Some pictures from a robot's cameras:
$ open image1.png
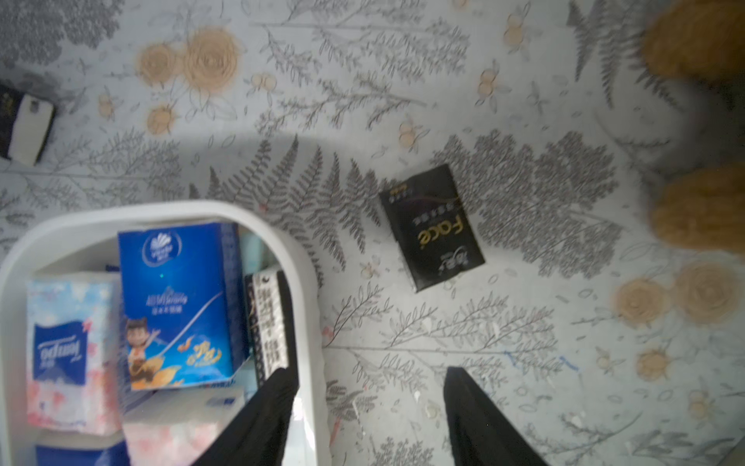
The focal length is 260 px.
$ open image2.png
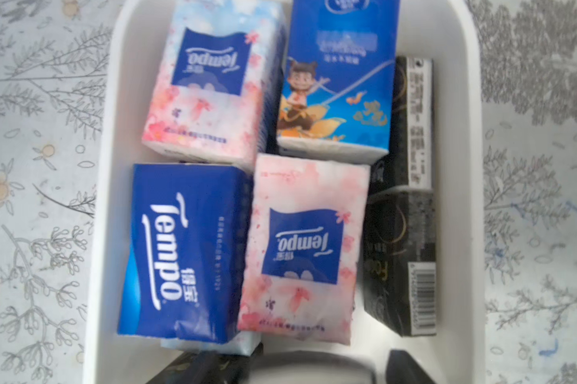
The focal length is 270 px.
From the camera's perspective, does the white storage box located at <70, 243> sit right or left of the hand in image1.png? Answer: Left
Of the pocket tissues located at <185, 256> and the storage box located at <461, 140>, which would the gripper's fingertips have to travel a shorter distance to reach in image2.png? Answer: The pocket tissues
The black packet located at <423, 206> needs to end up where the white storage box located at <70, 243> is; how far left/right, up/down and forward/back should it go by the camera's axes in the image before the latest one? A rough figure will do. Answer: Left: 20 centimetres, then down: 2 centimetres, then back: 1 centimetre
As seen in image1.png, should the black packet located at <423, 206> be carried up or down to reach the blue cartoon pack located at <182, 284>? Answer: Down
